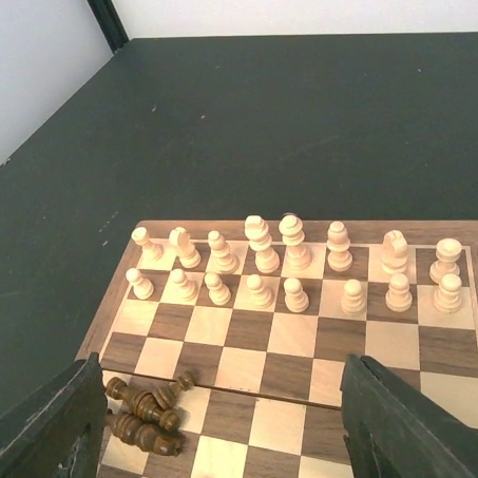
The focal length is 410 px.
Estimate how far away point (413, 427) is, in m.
0.062
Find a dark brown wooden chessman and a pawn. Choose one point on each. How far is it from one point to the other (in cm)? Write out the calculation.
Dark brown wooden chessman: pixel (141, 402), depth ≈ 26.1 cm
Pawn: pixel (399, 297), depth ≈ 25.8 cm
Difference in the image plane ≈ 17.5 cm
Depth difference = 26.1 - 25.8 = 0.3 cm
Total distance = √(difference in the image plane² + depth difference²) = √(17.5² + 0.3²) = 17.5 cm
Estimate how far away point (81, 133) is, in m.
0.582
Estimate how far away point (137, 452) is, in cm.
25.7
